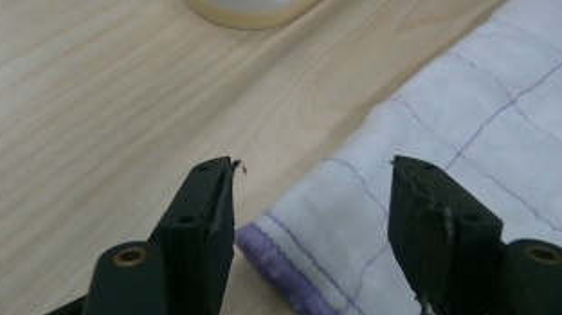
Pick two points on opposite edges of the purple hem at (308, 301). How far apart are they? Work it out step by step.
True span: about 1.0 cm
Endpoints: (297, 312), (320, 292)
Span in the image = sqrt((320 - 297)^2 + (312 - 292)^2) = 30 px
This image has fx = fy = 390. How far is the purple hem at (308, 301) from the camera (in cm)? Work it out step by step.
Distance from the camera = focal length * true span / span in the image = 390 * 1.0 / 30 = 13.0 cm
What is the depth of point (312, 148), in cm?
16.2
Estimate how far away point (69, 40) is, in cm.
17.4
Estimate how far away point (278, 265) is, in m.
0.132
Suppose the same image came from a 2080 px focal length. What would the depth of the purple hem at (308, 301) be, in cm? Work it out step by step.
Distance from the camera = focal length * true span / span in the image = 2080 * 1.0 / 30 = 69.3 cm
